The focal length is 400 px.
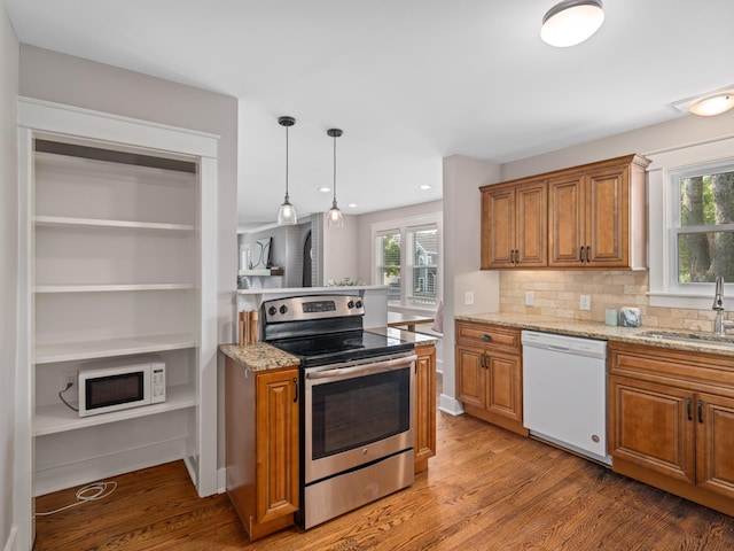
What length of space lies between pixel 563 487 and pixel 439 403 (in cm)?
149

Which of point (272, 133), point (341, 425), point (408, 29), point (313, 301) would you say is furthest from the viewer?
point (272, 133)

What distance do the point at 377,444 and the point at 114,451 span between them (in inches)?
66.1

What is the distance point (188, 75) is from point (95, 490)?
248 centimetres

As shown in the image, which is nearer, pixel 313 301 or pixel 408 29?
pixel 408 29

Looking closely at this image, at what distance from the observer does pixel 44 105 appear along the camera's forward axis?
1.94 metres

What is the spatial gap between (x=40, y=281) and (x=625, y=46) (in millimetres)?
3335

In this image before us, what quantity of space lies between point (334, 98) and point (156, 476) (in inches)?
105

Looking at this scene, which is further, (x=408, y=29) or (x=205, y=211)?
(x=205, y=211)

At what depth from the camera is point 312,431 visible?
2.06 m

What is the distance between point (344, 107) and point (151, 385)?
212 cm

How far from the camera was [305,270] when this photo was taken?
8156 millimetres

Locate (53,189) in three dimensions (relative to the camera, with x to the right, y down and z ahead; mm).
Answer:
(-1803, -491, 2289)

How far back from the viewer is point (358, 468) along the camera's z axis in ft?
7.30

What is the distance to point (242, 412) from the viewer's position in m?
2.12

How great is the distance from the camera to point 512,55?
6.62ft

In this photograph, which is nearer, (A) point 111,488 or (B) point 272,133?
(A) point 111,488

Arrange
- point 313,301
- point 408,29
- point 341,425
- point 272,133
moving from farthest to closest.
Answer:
point 272,133, point 313,301, point 341,425, point 408,29

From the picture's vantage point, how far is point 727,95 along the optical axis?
2.39 meters

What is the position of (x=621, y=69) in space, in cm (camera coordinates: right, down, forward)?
(137, -111, 215)

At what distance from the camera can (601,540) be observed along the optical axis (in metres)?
2.00

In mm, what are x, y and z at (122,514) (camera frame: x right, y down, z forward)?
(-1326, 1295, 2156)

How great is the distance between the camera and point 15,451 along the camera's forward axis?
1857 mm
